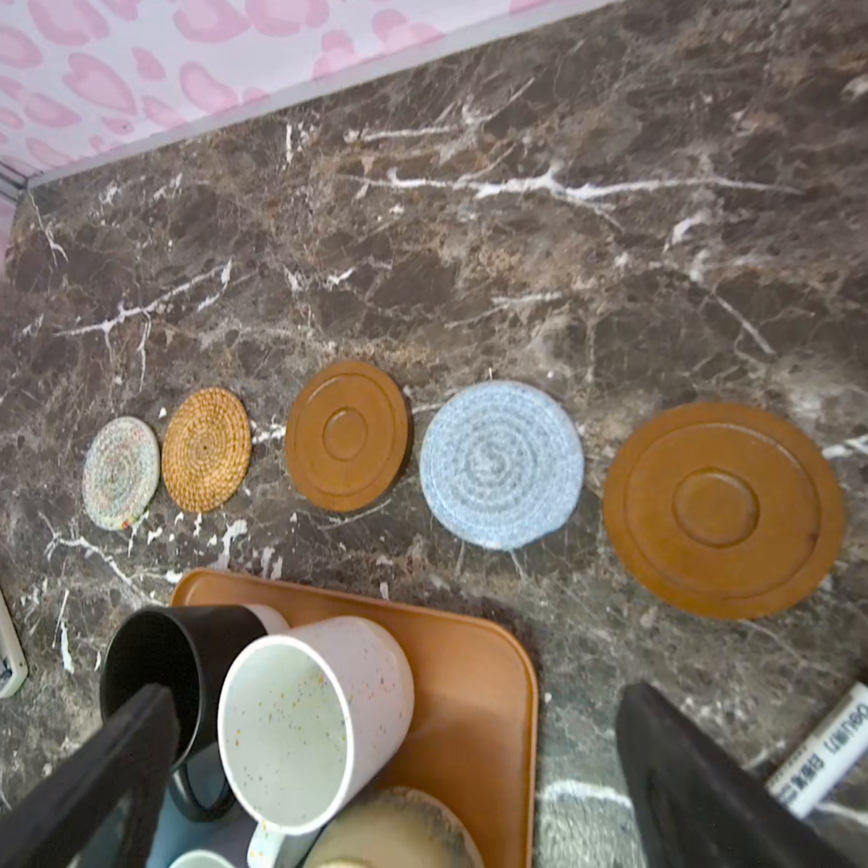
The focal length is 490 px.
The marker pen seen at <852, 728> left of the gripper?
No.

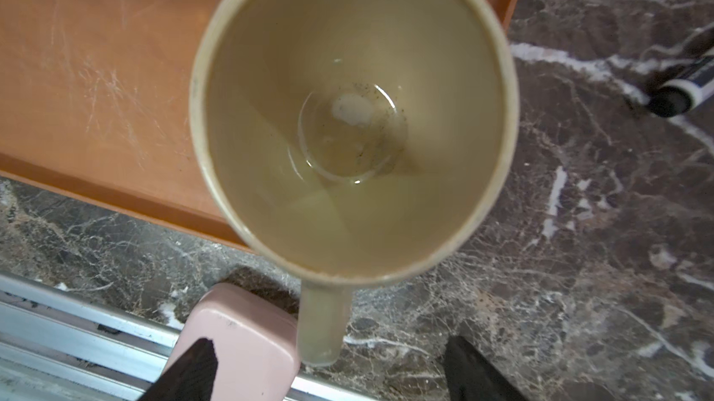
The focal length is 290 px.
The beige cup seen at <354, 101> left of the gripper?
No.

